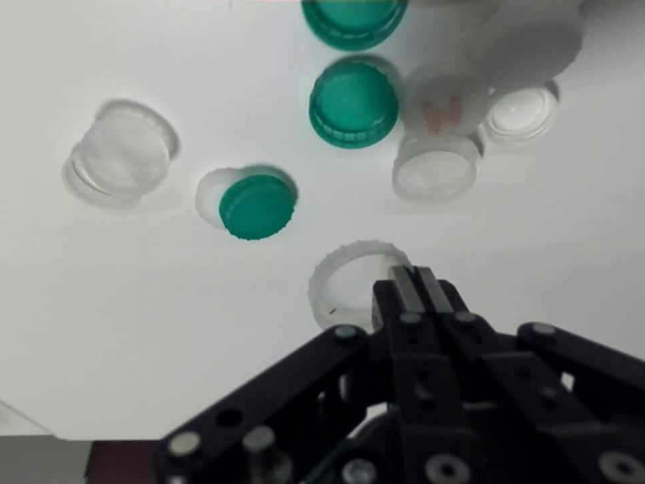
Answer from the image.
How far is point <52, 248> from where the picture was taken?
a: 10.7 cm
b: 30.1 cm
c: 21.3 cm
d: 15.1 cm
b
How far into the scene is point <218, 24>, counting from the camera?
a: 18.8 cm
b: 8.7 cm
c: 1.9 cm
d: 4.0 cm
a
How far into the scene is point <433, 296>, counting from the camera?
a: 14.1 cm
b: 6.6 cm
a
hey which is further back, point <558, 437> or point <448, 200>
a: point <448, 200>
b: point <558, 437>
a
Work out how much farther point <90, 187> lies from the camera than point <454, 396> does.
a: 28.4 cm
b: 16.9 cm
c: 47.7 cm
b
